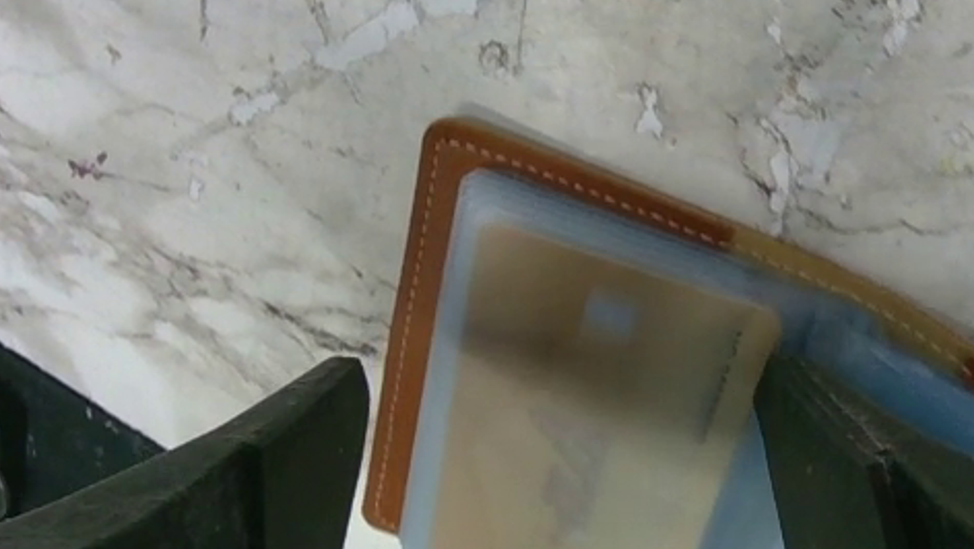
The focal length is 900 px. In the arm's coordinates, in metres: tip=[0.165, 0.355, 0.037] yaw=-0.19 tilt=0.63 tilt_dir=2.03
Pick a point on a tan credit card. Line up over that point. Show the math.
Tan credit card: at (609, 366)
Going straight down, the gripper lands at: (598, 340)
Gap right in the picture: about 0.002 m
Gap up in the picture: about -0.005 m
Picture right, in the arm's axes = (cos(yaw), sin(yaw)) = (cos(-0.19), sin(-0.19)) = (0.982, -0.189)
Picture up, in the arm's axes = (-sin(yaw), cos(yaw)) = (0.189, 0.982)
Move = gap right * picture right + gap up * picture up = 0.002 * (0.982, -0.189) + (-0.005) * (0.189, 0.982) = (0.001, -0.005) m
Target = tip + move = (0.165, 0.355) + (0.001, -0.005) = (0.166, 0.350) m
Distance to move = sqrt(0.001^2 + (-0.005)^2) = 0.005 m
Lined up to begin with (within 0.02 m)? 0.005 < 0.02, so yes
